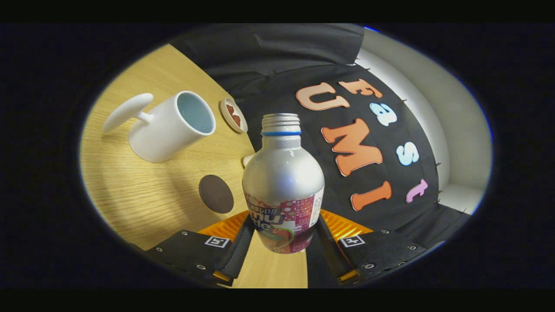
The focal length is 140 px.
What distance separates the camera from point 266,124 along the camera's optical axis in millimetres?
99

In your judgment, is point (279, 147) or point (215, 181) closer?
point (279, 147)

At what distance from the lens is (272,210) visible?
9.7 cm

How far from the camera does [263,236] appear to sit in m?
0.117

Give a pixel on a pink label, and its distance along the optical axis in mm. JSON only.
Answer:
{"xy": [294, 215], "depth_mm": 98}

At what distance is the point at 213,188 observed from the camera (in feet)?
0.796

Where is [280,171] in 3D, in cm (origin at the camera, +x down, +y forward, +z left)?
(0.8, 9.3, 0.1)

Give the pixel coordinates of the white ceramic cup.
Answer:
(167, 128)

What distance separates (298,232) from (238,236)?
0.051 meters

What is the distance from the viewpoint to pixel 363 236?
0.240ft

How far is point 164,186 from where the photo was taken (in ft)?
0.450

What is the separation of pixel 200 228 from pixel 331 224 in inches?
7.11

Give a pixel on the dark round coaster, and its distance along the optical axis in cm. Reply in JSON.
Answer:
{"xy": [216, 193], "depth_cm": 24.3}

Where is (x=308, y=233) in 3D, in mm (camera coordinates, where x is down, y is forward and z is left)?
(78, 117, -26)

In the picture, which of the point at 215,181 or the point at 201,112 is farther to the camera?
the point at 215,181

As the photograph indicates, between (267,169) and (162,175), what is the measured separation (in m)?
0.157

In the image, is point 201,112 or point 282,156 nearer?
point 282,156

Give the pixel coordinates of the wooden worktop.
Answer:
[143,203]

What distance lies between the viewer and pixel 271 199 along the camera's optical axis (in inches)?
3.67

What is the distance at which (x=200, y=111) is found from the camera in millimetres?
163

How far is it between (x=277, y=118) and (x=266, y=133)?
0.015 m
